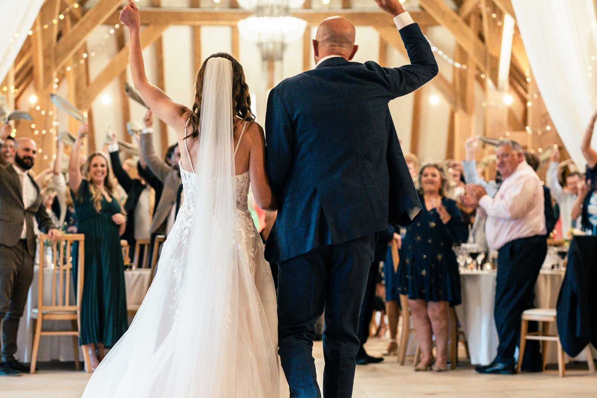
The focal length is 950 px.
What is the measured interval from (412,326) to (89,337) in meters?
2.64

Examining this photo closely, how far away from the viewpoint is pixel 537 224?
6.09 m

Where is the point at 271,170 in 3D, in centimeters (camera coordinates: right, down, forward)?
(-9, -10, 326)

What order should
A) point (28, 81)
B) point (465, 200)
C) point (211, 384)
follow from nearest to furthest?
point (211, 384)
point (465, 200)
point (28, 81)

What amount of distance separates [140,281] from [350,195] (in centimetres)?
371

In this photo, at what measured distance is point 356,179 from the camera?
318 cm

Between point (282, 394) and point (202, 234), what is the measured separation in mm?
597

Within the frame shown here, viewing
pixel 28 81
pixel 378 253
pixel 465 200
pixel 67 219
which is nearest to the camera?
pixel 378 253

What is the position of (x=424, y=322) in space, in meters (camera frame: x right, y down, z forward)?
(0.84, 0.83, 6.38)

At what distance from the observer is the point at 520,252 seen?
6.12 m

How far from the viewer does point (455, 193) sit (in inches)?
352

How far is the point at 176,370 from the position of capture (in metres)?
2.98

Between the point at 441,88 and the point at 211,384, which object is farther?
the point at 441,88

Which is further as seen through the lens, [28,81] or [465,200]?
[28,81]

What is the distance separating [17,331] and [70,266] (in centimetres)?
63

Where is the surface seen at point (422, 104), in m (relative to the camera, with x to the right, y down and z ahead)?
(2.58, -1.96, 19.74)

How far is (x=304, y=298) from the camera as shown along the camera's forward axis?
3.19 metres

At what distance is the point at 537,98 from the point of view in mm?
10567

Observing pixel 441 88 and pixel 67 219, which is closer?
pixel 67 219

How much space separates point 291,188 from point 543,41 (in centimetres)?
429

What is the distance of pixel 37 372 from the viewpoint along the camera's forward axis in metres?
6.27

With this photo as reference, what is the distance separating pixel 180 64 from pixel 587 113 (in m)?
13.4

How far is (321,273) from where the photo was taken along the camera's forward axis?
321 centimetres
